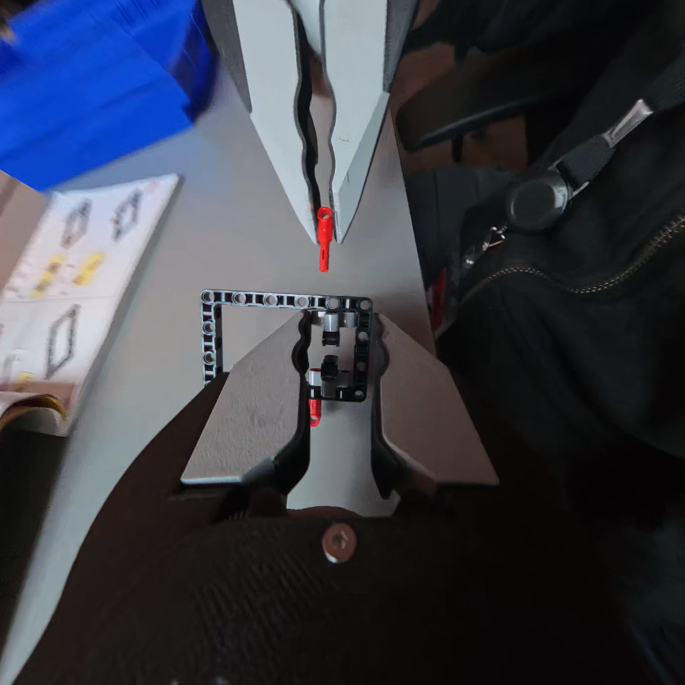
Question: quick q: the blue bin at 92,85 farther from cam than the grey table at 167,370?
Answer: yes

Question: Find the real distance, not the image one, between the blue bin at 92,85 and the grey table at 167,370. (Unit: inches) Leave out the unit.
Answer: 12.8

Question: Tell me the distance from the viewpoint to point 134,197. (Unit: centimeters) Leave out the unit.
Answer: 31.8

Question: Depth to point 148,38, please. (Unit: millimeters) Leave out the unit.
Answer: 410

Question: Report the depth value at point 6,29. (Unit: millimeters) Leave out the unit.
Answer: 1989

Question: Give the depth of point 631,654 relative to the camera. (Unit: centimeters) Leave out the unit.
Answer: 4.2

